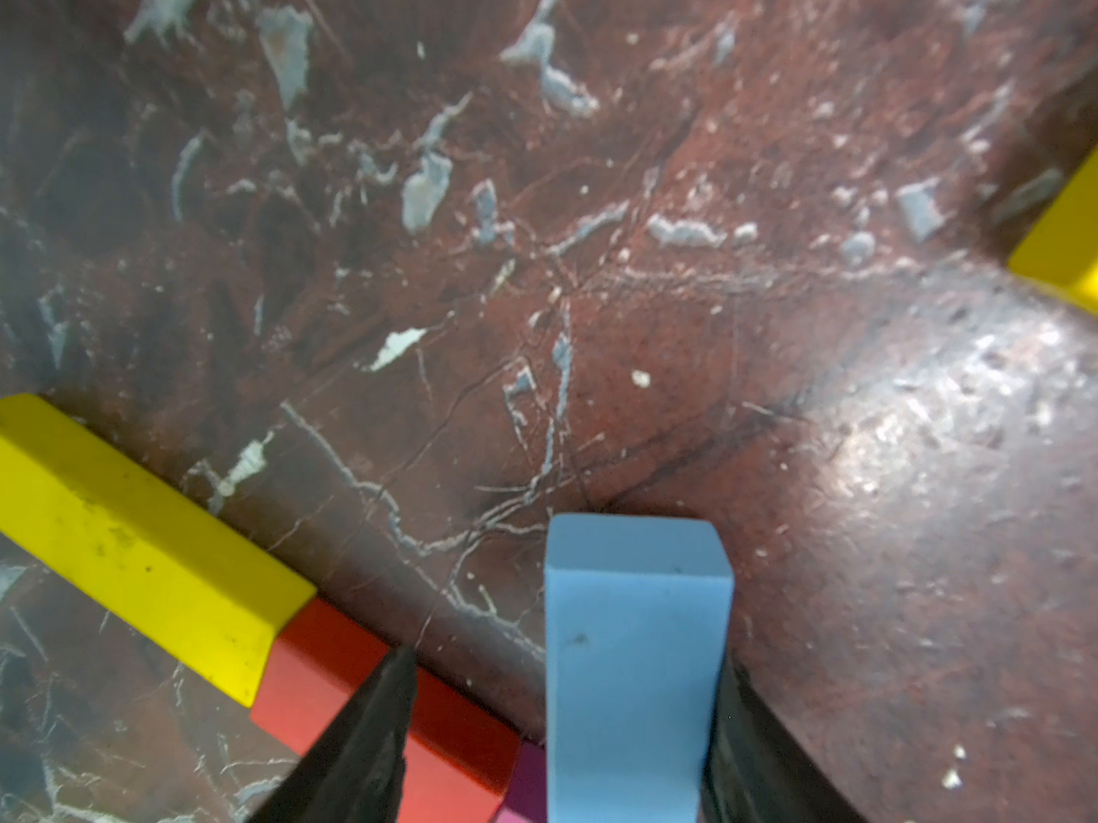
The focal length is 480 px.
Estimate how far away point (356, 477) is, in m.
0.10
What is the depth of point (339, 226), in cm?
8.8
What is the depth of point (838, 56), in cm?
6.2
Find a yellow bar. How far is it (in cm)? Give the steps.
Position in the image: (125, 538)
Opposite edges: (84, 592), (161, 481)
Apparent size = √((161 - 84)² + (592 - 481)²) = 135 px
Physical size ≈ 3.2 cm
Distance = focal length × physical size / apparent size = 480 × 3.2 / 135 = 11.4 cm
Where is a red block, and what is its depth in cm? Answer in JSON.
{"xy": [323, 653], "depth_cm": 10.8}
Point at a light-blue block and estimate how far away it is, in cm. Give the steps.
Position in the image: (639, 573)
Opposite edges: (547, 668), (719, 668)
Apparent size = 719 - 547 = 172 px
Physical size ≈ 2.8 cm
Distance = focal length × physical size / apparent size = 480 × 2.8 / 172 = 7.8 cm
